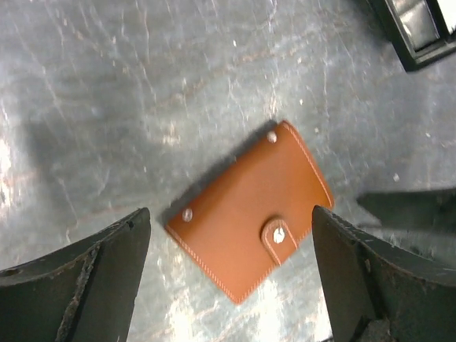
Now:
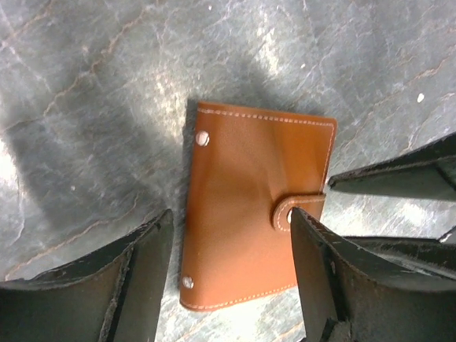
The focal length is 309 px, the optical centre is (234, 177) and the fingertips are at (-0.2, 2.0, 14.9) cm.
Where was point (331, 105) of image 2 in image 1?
[330, 164]
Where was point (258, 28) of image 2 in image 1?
[293, 98]
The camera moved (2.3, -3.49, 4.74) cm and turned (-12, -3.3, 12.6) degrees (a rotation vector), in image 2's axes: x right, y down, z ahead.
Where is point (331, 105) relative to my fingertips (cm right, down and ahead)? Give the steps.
Same point in image 1: (330, 164)
Lens distortion: small
Without the rotation = (330, 164) rotated by (12, 3.3, -12.6) degrees = (341, 73)
Parallax in y = 73 - 105 = -32 px
Pixels from centre = 73 - 177 = -104 px
Depth = (focal length * move down - pixels from centre * move ahead) / parallax = (309 * (-3.49) - (-104) * 4.74) / (-32) = (-1078.41 - (-492.96)) / (-32) = -585.45 / (-32) = 18.3 cm
Right of the camera = (x - centre x) * depth / focal length = (331 - 234) * 18.3 / 309 = 5.7 cm
Down from the camera = (y - centre y) * depth / focal length = (105 - 177) * 18.3 / 309 = -4.3 cm
From the fingertips = (right, down, depth) - fingertips = (5.7, -4.3, 18.3) - (-0.2, 2.0, 14.9) = (5.9, -6.3, 3.4) cm
Would the fingertips close on that exact spot? no
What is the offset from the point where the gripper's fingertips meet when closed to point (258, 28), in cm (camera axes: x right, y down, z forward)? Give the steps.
Same point in image 1: (293, 98)
Lens distortion: small
Without the rotation = (293, 98) rotated by (12, 3.3, -12.6) degrees = (289, 8)
Parallax in x = 289 - 258 = 31 px
Pixels from centre = 289 - 234 = 55 px
Depth = (focal length * move right - pixels from centre * move ahead) / parallax = (309 * 2.3 - 55 * 4.74) / 31 = (710.7 - 260.7) / 31 = 450 / 31 = 14.5 cm
Right of the camera = (x - centre x) * depth / focal length = (258 - 234) * 14.5 / 309 = 1.1 cm
Down from the camera = (y - centre y) * depth / focal length = (28 - 177) * 14.5 / 309 = -7.0 cm
From the fingertips = (right, down, depth) - fingertips = (1.1, -7.0, 14.5) - (-0.2, 2.0, 14.9) = (1.3, -9.0, -0.4) cm
Would the fingertips close on that exact spot? no
